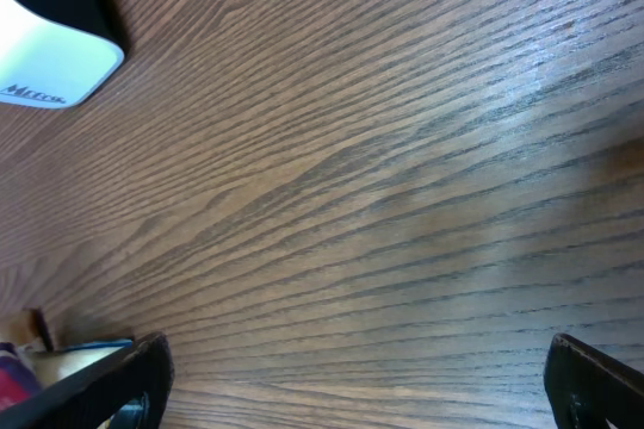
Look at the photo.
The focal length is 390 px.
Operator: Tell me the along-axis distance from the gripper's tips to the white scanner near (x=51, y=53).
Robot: approx. 0.150 m
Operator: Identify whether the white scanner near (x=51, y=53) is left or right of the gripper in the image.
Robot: left
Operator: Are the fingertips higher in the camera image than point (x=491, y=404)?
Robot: yes
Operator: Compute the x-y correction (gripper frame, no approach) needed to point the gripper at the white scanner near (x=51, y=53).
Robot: left by 0.165 m, up by 0.064 m
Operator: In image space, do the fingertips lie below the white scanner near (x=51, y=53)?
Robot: yes
